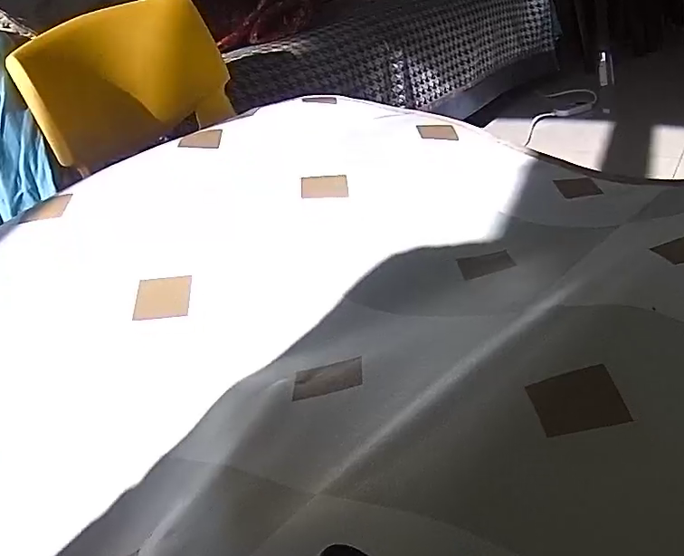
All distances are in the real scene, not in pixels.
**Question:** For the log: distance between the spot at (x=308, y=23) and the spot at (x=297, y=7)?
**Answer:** ~1.5 inches.

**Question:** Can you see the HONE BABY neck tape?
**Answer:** Nope.

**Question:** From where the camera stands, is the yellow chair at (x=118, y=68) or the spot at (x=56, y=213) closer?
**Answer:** The spot at (x=56, y=213).

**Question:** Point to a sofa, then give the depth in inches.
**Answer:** (x=417, y=33), 53.4 inches

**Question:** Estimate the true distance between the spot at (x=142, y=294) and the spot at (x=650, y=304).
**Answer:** ~14.2 inches.

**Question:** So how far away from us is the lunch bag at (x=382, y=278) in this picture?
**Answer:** No lunch bag in this image.

